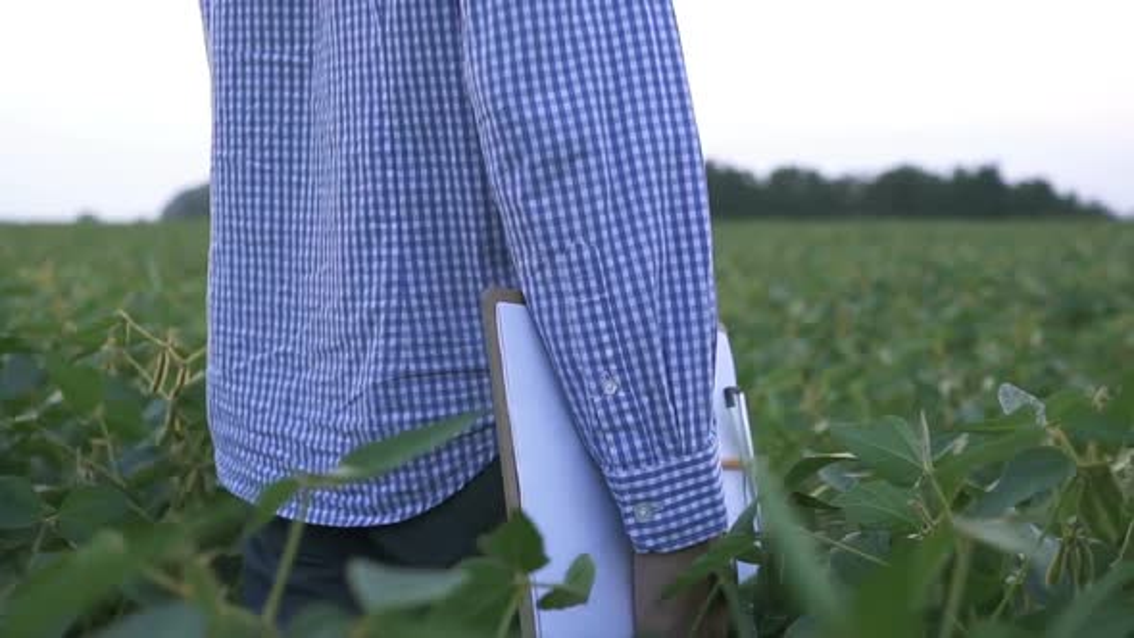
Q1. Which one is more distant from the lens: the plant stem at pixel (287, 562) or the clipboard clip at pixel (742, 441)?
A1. The clipboard clip

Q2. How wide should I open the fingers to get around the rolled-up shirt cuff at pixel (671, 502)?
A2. 0.08m

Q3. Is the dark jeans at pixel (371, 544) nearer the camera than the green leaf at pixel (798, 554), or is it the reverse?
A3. The green leaf

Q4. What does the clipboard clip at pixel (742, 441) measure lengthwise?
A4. 0.12m

